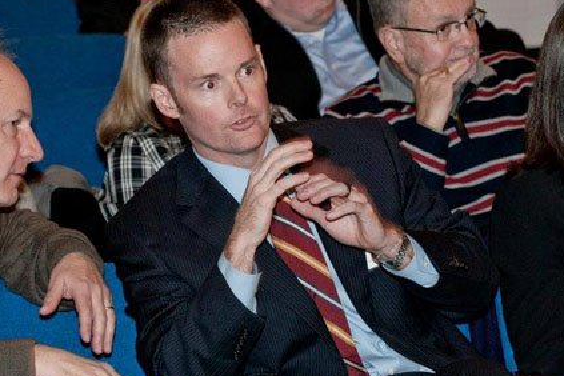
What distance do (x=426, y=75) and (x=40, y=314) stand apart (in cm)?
175

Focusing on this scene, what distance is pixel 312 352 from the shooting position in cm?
438

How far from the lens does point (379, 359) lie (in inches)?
179

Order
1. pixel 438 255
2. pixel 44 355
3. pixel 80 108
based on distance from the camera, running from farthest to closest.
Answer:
1. pixel 80 108
2. pixel 438 255
3. pixel 44 355

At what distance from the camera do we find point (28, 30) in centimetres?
860

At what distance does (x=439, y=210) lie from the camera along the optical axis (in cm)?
475

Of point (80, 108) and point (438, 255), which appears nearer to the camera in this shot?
point (438, 255)

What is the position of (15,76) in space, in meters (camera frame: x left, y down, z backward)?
(0.49, -0.20, -4.28)

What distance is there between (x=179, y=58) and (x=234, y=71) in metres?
0.13

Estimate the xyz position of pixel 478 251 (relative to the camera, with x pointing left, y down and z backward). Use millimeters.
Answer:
(-384, 124, -4588)

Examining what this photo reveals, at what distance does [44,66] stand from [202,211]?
305cm

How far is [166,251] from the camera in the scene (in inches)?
175

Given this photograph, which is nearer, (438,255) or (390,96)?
(438,255)

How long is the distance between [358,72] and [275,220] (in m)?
2.77

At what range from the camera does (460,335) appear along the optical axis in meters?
4.67

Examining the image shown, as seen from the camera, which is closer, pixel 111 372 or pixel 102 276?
pixel 111 372

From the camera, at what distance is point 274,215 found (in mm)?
4548

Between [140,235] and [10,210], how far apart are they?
491 mm

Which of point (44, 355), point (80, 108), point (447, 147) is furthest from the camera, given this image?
point (80, 108)

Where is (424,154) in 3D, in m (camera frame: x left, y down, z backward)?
(-0.34, -0.08, -5.54)

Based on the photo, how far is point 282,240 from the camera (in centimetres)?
453

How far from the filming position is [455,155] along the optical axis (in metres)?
5.76

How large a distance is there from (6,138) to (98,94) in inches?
104
